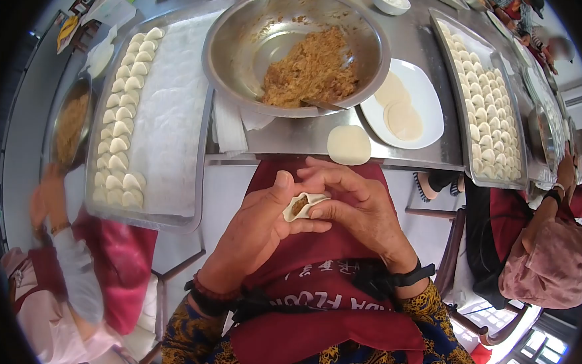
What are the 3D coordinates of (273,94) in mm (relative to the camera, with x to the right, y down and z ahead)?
(-26, -126, 274)

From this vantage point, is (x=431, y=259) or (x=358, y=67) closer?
(x=358, y=67)

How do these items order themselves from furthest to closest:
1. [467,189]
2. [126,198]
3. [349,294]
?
[467,189]
[126,198]
[349,294]

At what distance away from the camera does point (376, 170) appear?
17.15 inches

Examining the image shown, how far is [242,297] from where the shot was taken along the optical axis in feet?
0.76

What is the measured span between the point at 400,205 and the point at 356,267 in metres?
0.79

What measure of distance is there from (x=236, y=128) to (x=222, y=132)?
0.02 m

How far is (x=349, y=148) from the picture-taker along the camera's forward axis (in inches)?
12.51

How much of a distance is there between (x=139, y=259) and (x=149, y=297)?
160mm

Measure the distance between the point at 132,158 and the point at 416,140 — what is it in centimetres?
54.5

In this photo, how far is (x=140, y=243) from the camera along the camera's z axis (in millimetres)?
419

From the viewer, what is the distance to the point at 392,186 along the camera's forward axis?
91.2 cm

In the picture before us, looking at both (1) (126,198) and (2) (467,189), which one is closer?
(1) (126,198)

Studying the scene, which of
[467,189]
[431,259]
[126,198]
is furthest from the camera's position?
[431,259]

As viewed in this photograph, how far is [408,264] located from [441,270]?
55.2 centimetres

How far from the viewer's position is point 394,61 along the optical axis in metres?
0.31

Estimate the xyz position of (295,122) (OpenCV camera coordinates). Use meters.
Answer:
(0.009, -0.135, 0.447)

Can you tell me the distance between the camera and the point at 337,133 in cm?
31.9

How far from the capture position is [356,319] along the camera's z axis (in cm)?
18.5

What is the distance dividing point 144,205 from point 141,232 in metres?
0.19

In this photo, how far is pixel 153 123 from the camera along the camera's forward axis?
1.066 ft

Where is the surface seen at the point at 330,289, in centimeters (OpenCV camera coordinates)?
(5.6, 15.2, 25.7)
